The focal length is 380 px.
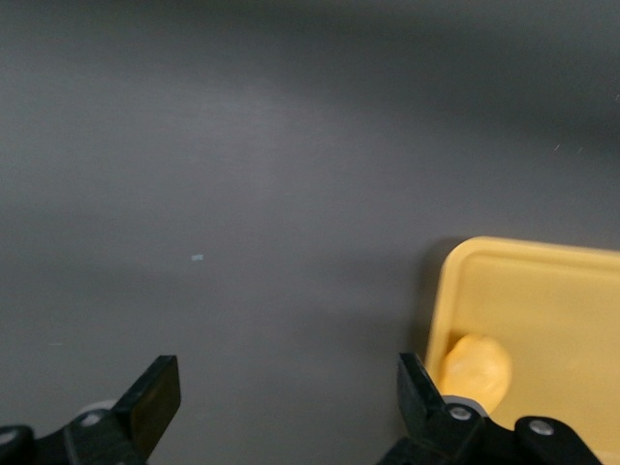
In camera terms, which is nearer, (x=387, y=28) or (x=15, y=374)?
(x=387, y=28)

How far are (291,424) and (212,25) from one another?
464 millimetres

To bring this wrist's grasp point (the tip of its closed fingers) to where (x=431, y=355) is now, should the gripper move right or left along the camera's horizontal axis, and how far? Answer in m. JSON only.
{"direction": "right", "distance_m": 0.136}

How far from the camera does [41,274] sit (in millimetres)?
452

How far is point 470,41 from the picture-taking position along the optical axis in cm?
37.8

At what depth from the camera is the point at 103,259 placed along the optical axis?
44.3cm

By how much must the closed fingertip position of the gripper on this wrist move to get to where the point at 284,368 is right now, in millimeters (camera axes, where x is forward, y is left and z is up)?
(280, 24, -94)

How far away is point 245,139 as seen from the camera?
41.0 centimetres

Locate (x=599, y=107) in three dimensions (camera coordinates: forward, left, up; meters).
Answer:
(0.377, -0.290, 0.131)

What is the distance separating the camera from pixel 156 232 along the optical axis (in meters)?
0.433

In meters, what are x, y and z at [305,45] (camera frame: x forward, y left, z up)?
(0.391, 0.008, 0.201)

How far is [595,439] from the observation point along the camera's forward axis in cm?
42.4

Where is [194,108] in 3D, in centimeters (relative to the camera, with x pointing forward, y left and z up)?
(40.9, 13.0, 14.0)

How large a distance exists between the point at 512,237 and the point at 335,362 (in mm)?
242

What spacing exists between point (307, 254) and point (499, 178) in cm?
22.0

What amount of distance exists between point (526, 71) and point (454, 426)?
1.302 feet

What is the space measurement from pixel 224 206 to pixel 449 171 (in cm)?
24.8

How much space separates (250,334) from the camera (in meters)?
0.442

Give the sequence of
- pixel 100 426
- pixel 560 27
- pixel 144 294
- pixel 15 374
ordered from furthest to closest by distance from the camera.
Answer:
1. pixel 15 374
2. pixel 144 294
3. pixel 560 27
4. pixel 100 426

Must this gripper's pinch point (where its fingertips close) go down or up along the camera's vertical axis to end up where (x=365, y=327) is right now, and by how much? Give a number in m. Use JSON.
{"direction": "down", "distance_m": 0.042}

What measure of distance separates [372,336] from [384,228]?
0.126 metres

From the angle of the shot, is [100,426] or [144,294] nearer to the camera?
[100,426]

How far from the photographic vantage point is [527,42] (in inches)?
14.72

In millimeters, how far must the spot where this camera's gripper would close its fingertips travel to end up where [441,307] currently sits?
267

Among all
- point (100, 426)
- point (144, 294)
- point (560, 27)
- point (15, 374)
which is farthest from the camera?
point (15, 374)

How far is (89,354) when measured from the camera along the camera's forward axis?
1.517 feet

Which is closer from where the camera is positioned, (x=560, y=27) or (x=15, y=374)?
(x=560, y=27)
